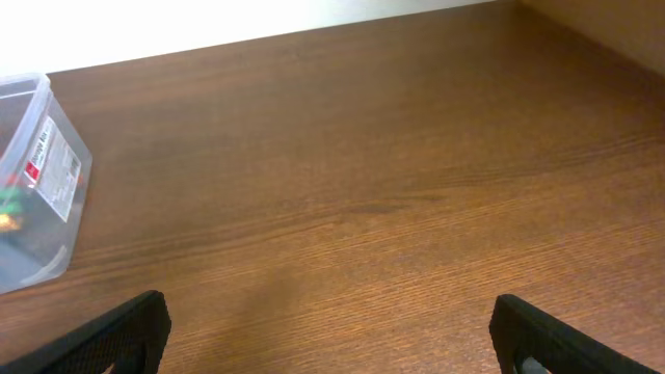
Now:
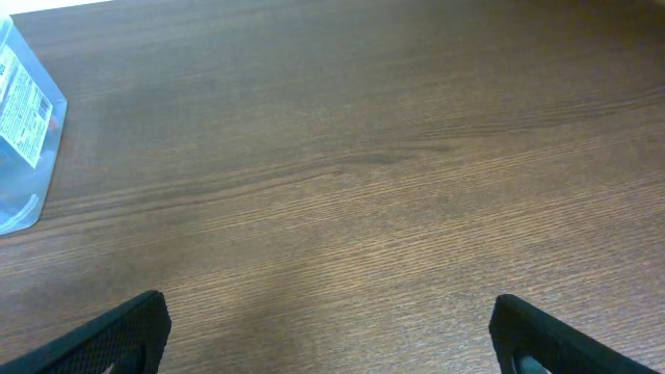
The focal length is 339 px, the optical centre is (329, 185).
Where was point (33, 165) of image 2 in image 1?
[65, 219]
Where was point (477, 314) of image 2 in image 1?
[467, 355]
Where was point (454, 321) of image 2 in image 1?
[446, 362]
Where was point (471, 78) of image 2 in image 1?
[458, 130]
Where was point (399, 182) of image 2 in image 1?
[394, 230]
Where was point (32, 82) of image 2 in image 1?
[66, 144]
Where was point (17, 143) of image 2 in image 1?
[53, 202]
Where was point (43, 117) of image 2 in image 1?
[73, 175]
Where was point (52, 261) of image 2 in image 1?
[79, 309]
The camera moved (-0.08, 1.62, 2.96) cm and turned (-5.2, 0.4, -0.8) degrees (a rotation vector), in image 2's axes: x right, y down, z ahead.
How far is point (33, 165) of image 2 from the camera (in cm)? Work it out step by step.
In image 1: (65, 219)
Lens distortion: small
Without the rotation = (65, 219) rotated by (5.2, -0.4, 0.8) degrees = (62, 185)
Shift in x = 62 − 33 = 29 px
Pixels from centre = 62 − 329 = -267 px
Depth = (focal length × move right − pixels from centre × move ahead) ÷ shift = (339 × (-0.08) − (-267) × 2.96) ÷ 29 = (-27.12 − (-790.32)) ÷ 29 = 763.2 ÷ 29 = 26.3 cm
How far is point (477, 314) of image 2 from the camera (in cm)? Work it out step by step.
In image 1: (467, 355)
Lens distortion: small
Without the rotation = (467, 355) rotated by (5.2, -0.4, 0.8) degrees = (457, 319)
Shift in x = 457 − 477 = -20 px
Pixels from centre = 457 − 329 = 128 px
Depth = (focal length × move right − pixels from centre × move ahead) ÷ shift = (339 × (-0.08) − 128 × 2.96) ÷ (-20) = (-27.12 − 378.88) ÷ (-20) = -406 ÷ (-20) = 20.3 cm
